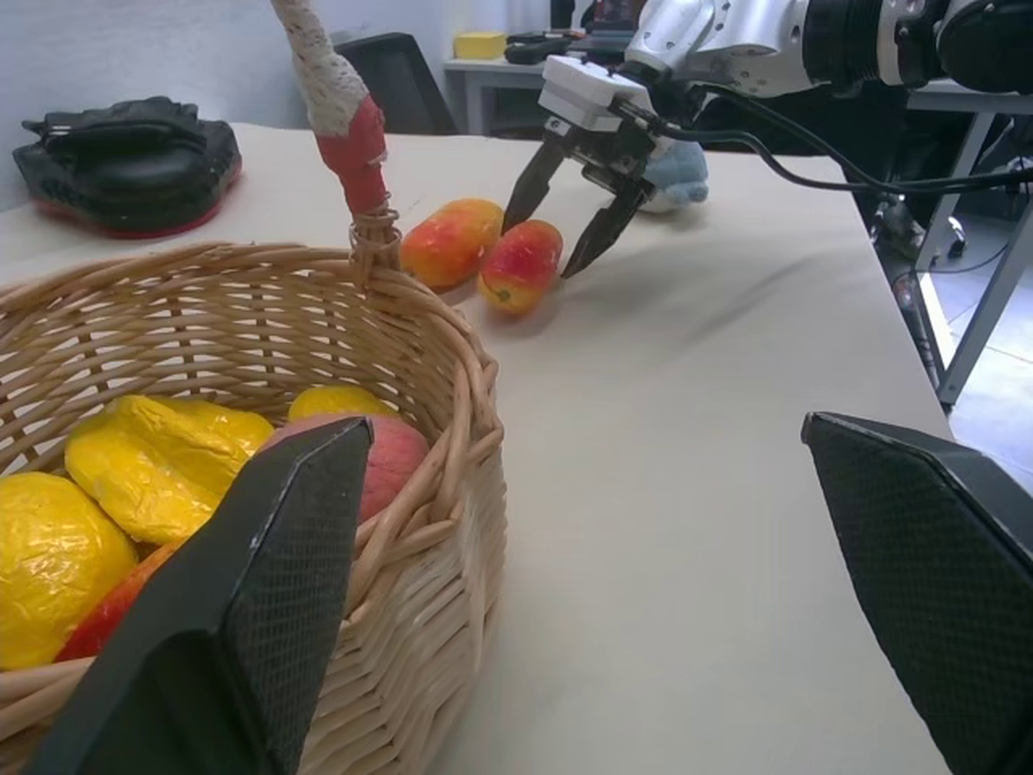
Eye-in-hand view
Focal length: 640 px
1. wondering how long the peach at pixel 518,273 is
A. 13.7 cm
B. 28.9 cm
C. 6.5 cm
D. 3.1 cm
C
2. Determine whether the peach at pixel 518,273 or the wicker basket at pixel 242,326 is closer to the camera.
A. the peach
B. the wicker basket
B
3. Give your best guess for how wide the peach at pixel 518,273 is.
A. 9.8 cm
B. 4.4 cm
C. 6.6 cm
B
